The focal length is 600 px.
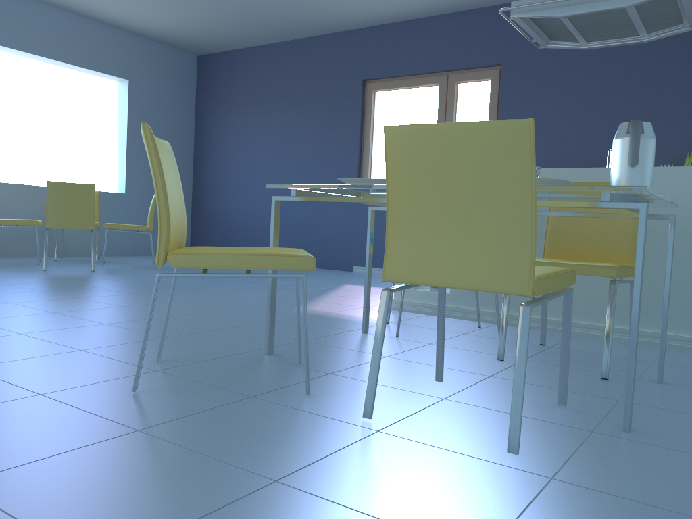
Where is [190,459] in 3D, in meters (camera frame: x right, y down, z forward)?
(-0.30, 0.38, 1.14)

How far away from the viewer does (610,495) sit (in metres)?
1.08

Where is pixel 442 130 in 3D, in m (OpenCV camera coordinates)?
(0.21, -0.28, 1.30)

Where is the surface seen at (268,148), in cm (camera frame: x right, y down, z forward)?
(-88, -127, 685)

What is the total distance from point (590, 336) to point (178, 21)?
5275 mm

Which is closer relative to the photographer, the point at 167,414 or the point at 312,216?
the point at 167,414

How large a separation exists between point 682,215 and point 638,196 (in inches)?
50.3

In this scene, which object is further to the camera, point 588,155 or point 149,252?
point 149,252

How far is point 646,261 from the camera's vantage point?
2.70 m

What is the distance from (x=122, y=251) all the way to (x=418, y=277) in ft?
19.9

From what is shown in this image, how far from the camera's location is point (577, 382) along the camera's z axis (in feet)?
6.33

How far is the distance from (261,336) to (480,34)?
4101 mm

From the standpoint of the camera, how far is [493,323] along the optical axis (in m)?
3.09

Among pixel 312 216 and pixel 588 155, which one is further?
pixel 312 216

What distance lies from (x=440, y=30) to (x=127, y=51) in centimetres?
349

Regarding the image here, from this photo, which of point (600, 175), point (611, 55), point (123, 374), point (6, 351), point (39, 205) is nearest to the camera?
point (123, 374)

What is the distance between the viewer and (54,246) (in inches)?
242

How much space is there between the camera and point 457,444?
130cm

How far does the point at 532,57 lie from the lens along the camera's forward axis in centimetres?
516

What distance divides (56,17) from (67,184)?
2353mm

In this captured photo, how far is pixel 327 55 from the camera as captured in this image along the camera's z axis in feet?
20.9

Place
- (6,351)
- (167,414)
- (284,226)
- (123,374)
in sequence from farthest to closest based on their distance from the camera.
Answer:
(284,226), (6,351), (123,374), (167,414)

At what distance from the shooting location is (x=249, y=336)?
7.89 ft
